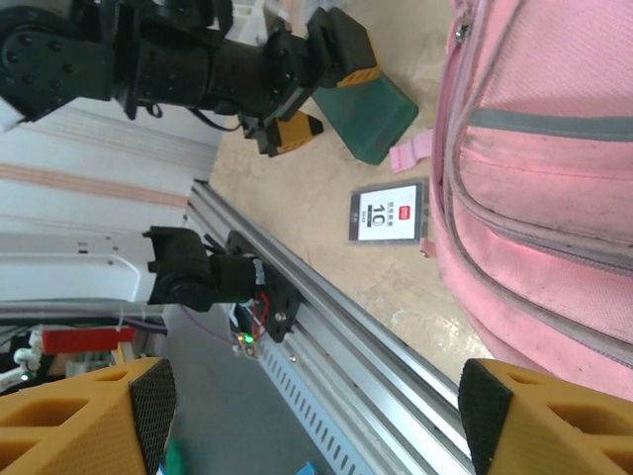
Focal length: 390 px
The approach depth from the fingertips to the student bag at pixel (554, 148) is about 0.103 m.
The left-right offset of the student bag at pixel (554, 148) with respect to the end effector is 0.105 m to the right.
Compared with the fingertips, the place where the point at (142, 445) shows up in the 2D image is lower.
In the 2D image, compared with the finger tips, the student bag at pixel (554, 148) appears higher.
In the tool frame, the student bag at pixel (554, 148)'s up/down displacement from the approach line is 0.029 m up.
